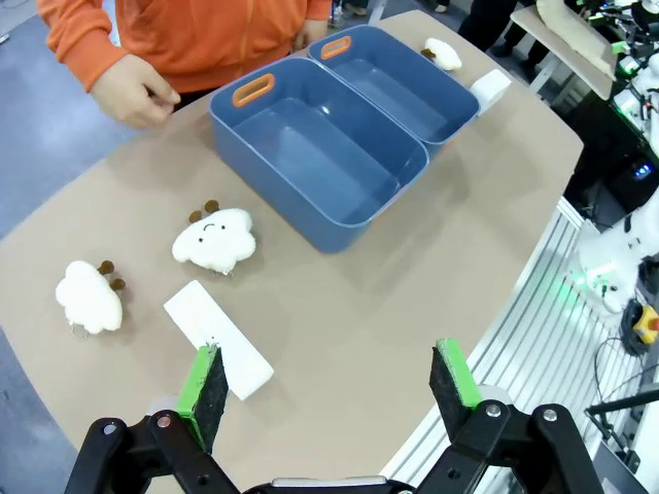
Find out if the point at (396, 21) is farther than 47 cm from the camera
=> yep
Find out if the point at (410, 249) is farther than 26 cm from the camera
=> yep
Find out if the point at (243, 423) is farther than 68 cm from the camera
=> nope
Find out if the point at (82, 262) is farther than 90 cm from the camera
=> nope
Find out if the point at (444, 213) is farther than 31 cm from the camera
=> yep
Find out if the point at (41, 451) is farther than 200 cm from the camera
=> nope
